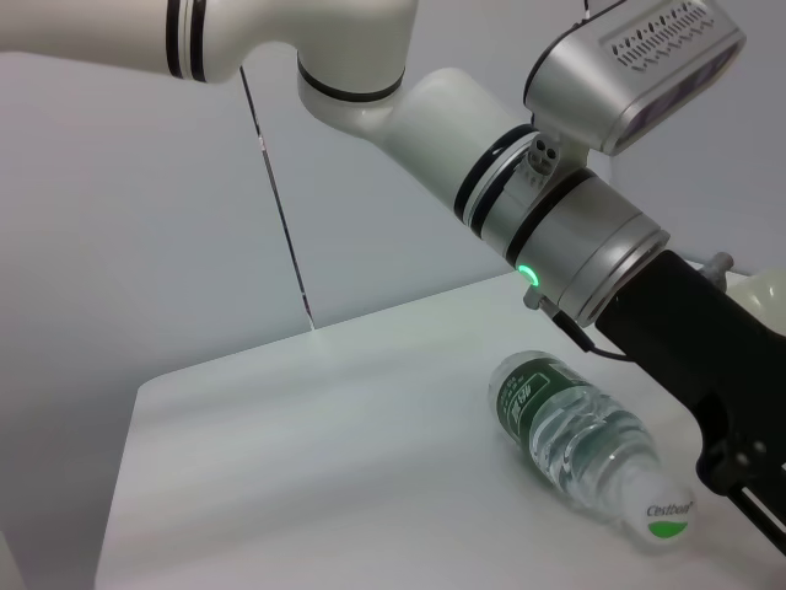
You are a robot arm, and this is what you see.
Not the length, the width: how wide is the bottle near x=591, y=448 (centimetres)? No need to be exact.
Answer: 6 cm
I want to know how far the bottle near x=591, y=448 is from the camera. Report lengths in centimetres. No need to be exact.
Answer: 39 cm
